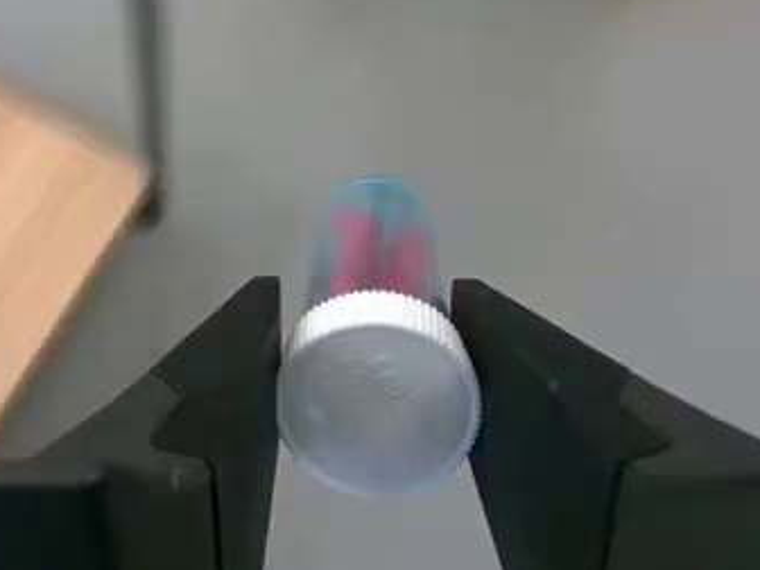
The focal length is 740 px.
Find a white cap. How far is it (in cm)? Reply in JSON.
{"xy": [376, 372], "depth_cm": 8.7}
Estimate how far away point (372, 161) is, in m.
0.36
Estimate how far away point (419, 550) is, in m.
0.28
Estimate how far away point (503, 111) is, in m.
0.38
